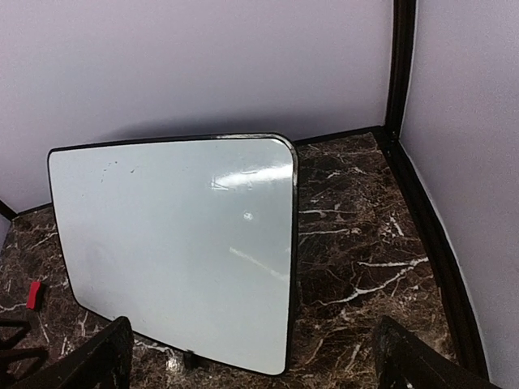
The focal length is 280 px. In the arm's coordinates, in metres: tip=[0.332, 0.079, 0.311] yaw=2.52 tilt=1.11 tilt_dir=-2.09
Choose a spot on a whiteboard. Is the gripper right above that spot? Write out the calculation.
Whiteboard: pixel (178, 243)
Where the gripper would land: (299, 364)
Error right in the picture ~ -0.119 m
Error up in the picture ~ 0.127 m
Picture right, in the arm's axes = (cos(yaw), sin(yaw)) = (cos(2.52), sin(2.52)) = (-0.813, 0.582)
Picture up, in the arm's axes = (-sin(yaw), cos(yaw)) = (-0.582, -0.813)
Move = error right * picture right + error up * picture up = -0.119 * (-0.813, 0.582) + 0.127 * (-0.582, -0.813) = (0.023, -0.173) m
Goal = tip + move = (0.332, 0.079) + (0.023, -0.173) = (0.355, -0.094) m
Length of the move = sqrt(0.023**2 + (-0.173)**2) = 0.175 m
Lined up (within 0.02 m)? 0.175 >= 0.02, so no
